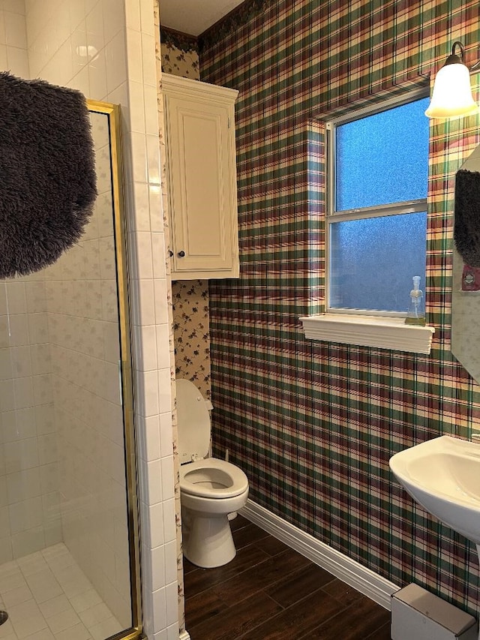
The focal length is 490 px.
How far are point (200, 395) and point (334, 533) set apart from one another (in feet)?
3.25

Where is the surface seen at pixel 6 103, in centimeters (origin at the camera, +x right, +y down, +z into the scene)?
(-66, -61, 138)

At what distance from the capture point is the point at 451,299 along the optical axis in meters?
1.80

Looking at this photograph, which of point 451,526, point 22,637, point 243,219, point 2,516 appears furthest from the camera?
point 243,219

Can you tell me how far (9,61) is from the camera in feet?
7.50

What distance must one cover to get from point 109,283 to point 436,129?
1.32 metres

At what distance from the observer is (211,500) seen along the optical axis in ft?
7.43

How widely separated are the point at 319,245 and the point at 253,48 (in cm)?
112

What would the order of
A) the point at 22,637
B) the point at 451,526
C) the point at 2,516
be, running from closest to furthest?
the point at 451,526, the point at 22,637, the point at 2,516

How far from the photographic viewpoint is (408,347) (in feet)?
6.28

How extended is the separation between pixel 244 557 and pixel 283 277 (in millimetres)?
1441

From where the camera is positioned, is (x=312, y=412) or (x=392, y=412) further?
(x=312, y=412)

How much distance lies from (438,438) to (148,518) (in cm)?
109

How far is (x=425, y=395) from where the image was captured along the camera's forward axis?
1.89m

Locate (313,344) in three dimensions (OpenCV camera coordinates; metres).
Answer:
(0.36, 0.12, 2.36)

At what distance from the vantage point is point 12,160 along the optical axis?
1.41 meters

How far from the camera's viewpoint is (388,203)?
2137mm

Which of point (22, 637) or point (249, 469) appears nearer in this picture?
point (22, 637)

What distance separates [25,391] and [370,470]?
164 centimetres

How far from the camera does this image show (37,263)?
151cm

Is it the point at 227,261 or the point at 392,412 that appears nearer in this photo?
the point at 392,412

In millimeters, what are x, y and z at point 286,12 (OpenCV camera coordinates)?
(221, -1474, 2328)

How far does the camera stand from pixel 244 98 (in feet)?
8.69
